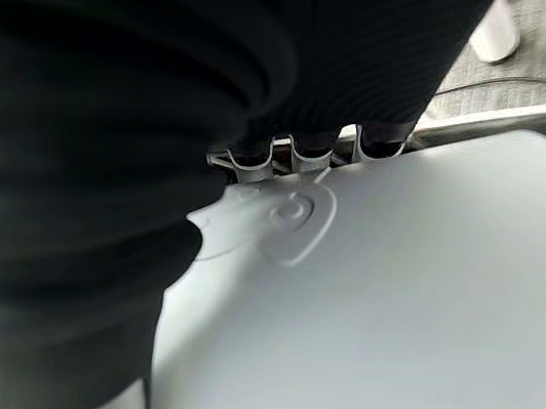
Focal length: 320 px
Is the spot at pixel 509,40 out past 25 cm from the camera?
=> yes
From the camera's point of view, which is nearer: the spot at pixel 22,43 or the spot at pixel 391,198?
=> the spot at pixel 22,43
The spot at pixel 107,280 is it farther from camera than the spot at pixel 272,271?
=> no
distance from camera to the spot at pixel 422,320?
=> approx. 7.9 cm
I need to know: is the spot at pixel 358,243 over 21 cm from the camera?
=> no
how far is it the spot at pixel 358,243 to the spot at pixel 272,271
=> approx. 2.9 cm
